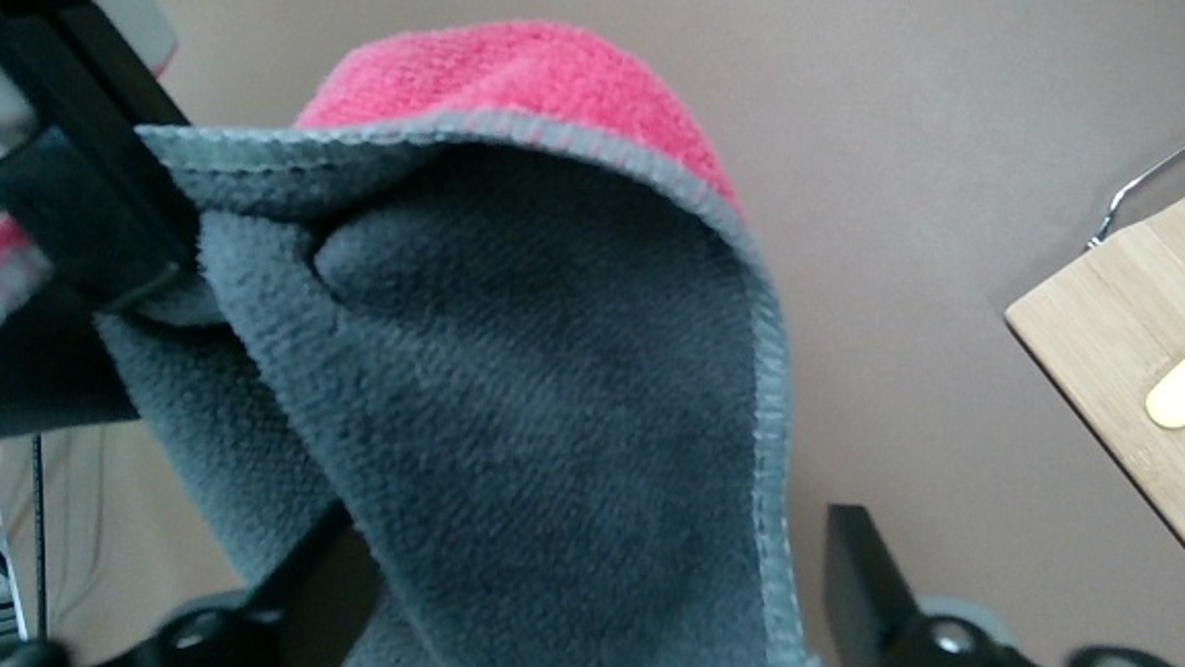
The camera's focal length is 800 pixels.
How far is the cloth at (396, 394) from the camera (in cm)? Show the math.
True size ≈ 11.1 cm
Opposite edges: (143, 420), (787, 356)
Apparent size = √((787 − 143)² + (420 − 356)²) = 647 px
Distance = focal length × true size ÷ apparent size = 800 × 11.1 ÷ 647 = 13.7 cm
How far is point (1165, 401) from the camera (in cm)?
42.2
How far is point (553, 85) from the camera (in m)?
0.125
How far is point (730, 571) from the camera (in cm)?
14.7
